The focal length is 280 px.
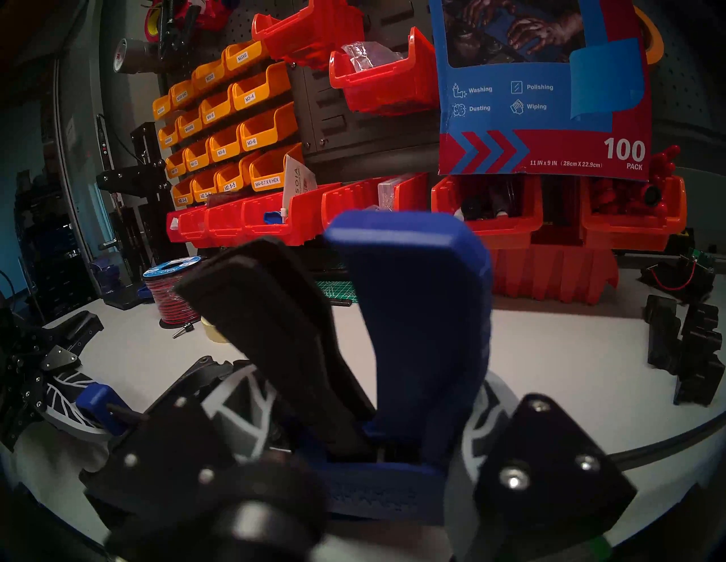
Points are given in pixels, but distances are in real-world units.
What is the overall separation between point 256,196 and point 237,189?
0.04 meters

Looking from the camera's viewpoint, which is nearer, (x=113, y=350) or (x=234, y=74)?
(x=113, y=350)

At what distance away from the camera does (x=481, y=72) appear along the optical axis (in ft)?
0.64

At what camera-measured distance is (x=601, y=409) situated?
16.6cm

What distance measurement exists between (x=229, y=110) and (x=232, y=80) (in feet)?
0.26

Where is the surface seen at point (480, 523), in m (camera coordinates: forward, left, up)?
(0.050, -0.026, -0.053)

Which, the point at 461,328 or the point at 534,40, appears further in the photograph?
the point at 534,40

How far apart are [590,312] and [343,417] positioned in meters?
0.33

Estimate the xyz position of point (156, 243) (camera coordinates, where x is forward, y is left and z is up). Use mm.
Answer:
(653, 515, 91)

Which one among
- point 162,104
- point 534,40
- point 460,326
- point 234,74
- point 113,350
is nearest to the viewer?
point 460,326

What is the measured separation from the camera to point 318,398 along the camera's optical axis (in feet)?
0.26

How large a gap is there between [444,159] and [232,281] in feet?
0.76

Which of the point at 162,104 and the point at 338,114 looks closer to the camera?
the point at 338,114

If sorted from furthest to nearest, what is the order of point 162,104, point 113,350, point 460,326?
point 162,104 → point 113,350 → point 460,326

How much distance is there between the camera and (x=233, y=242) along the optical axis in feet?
1.53

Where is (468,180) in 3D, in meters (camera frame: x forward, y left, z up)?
(0.306, -0.126, 0.112)

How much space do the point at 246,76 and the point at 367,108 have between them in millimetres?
337

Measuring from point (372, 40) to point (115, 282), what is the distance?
30.21 inches

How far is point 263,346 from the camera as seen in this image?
0.07m

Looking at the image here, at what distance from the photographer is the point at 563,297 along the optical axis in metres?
0.30

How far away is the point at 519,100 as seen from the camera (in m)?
0.19

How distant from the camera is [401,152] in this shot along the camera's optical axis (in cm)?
45.1

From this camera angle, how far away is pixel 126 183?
0.52 meters
